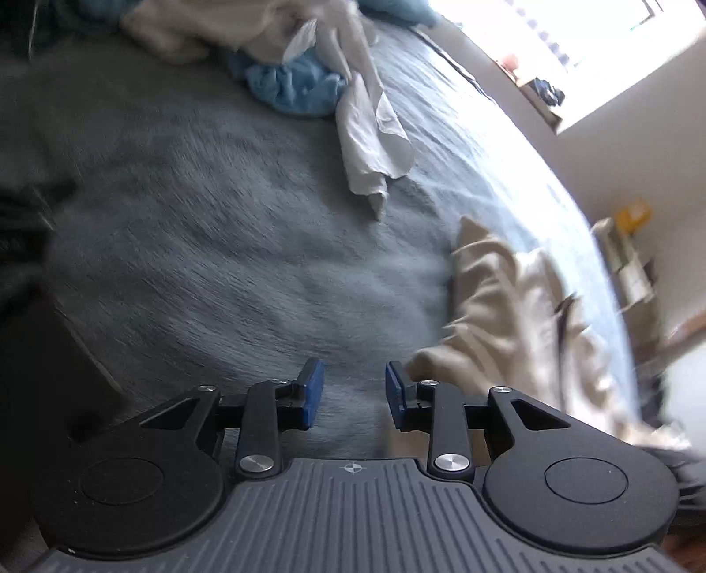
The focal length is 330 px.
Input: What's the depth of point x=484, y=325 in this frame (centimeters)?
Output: 24.5cm from the camera.
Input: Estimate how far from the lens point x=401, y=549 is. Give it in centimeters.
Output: Around 4.0cm.
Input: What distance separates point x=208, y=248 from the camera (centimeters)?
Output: 17.7cm.
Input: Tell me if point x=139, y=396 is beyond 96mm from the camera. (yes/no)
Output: yes
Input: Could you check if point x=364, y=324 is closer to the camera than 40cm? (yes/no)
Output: yes
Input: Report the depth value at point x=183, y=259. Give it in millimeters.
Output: Maybe 165mm.
